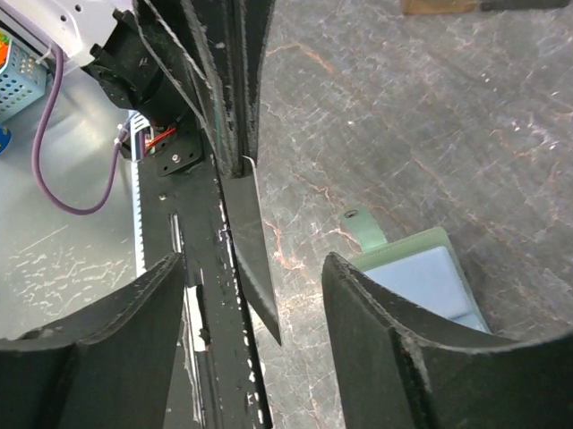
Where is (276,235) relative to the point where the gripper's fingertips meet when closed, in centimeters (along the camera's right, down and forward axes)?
(0.2, 0.5, 25.5)

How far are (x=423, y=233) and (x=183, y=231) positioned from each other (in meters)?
0.271

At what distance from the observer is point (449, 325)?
8.3 centimetres

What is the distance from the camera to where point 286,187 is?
0.421 meters

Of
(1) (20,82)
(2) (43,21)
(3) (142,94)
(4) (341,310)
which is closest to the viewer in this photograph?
(4) (341,310)

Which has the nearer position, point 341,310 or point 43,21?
point 341,310

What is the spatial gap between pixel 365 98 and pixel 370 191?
0.112 meters

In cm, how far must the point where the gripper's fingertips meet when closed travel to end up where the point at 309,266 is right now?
23.2

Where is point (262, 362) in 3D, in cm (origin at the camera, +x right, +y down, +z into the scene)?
(-2.3, 13.8, 35.7)

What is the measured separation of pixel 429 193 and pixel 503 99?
0.363ft

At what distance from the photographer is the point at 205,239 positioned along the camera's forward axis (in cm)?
43.6

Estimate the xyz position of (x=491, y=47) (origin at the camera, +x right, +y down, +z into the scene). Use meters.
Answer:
(0.199, -0.163, 0.392)

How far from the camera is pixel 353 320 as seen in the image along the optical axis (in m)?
0.105

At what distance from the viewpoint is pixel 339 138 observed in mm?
419

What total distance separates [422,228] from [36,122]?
0.696 m

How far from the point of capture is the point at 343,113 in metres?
0.429

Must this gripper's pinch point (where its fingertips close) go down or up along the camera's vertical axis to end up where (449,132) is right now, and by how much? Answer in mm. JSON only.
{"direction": "up", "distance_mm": 94}

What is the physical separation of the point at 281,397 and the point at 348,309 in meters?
0.267

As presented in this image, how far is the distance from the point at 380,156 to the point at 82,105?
0.527m

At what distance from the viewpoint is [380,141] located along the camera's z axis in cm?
39.9

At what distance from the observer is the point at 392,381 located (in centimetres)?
7.6

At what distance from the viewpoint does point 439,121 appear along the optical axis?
38.3 cm

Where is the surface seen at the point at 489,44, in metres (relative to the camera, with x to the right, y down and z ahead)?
(0.198, -0.167, 0.394)

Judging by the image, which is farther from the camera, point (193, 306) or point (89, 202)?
point (89, 202)

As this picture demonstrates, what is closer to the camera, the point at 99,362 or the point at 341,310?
the point at 99,362

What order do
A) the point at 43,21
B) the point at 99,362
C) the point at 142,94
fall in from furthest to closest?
the point at 142,94, the point at 43,21, the point at 99,362

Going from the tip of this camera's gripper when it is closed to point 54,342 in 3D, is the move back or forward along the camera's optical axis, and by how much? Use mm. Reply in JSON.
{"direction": "back", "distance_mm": 87}
